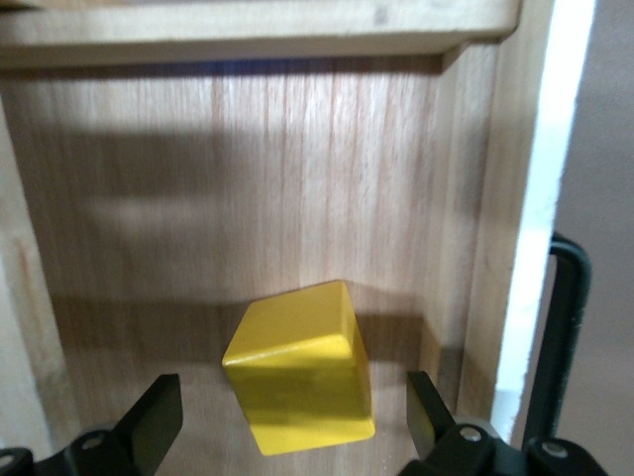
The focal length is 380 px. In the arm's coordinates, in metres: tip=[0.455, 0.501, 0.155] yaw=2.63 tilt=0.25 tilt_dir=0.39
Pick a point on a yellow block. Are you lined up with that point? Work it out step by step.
Yellow block: pixel (302, 368)
Spot straight below the gripper: (294, 379)
Error right in the image ≈ 0.007 m
Error up in the image ≈ 0.018 m
Image right, in the arm's axes = (cos(yaw), sin(yaw)) = (cos(2.63), sin(2.63)) = (-0.872, 0.490)
Image up, in the arm's axes = (-sin(yaw), cos(yaw)) = (-0.490, -0.872)
Move = error right · image right + error up · image up = 0.007 · (-0.872, 0.490) + 0.018 · (-0.490, -0.872) = (-0.015, -0.012) m
Target = tip + move = (0.455, 0.501) + (-0.015, -0.012) = (0.440, 0.489) m
Distance to move = √((-0.015)² + (-0.012)²) = 0.019 m
Lined up (within 0.02 m)? 0.019 < 0.02, so yes
